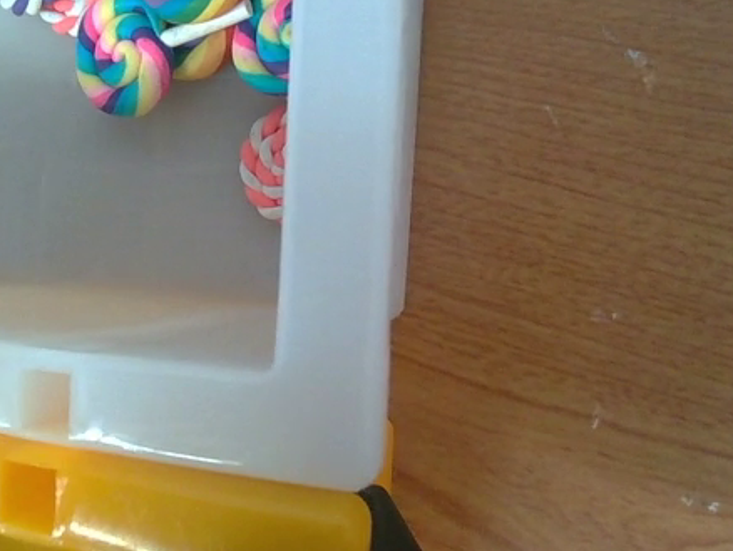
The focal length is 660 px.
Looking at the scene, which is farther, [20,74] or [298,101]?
[20,74]

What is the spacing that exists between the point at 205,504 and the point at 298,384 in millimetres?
16

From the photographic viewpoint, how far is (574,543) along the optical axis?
13.0cm

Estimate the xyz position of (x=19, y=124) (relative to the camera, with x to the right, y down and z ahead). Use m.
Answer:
(-0.084, -0.037, 0.152)

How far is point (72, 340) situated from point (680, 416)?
0.108 metres

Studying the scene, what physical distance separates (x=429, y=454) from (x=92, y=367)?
87 millimetres

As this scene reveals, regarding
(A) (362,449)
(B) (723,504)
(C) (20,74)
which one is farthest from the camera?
(C) (20,74)

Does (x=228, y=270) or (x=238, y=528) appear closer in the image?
(x=238, y=528)

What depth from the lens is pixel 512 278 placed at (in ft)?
0.434

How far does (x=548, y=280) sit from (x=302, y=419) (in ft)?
0.267

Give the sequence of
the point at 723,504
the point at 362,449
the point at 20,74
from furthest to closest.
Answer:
the point at 20,74 > the point at 723,504 > the point at 362,449

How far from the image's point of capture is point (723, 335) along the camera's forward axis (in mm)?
124

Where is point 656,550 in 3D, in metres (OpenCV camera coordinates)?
(0.054, 0.052, 0.126)

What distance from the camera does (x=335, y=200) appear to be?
0.062 metres

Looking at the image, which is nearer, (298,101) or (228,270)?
(298,101)

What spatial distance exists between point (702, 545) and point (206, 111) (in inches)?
5.14

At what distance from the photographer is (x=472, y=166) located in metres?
0.134

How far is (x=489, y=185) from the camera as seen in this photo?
13.3 centimetres

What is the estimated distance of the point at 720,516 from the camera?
124mm

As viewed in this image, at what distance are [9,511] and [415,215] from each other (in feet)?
0.307

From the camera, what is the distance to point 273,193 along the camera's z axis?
134 mm

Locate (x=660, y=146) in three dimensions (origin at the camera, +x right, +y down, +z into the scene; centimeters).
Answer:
(5.4, -2.4, 12.7)

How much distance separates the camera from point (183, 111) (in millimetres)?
144
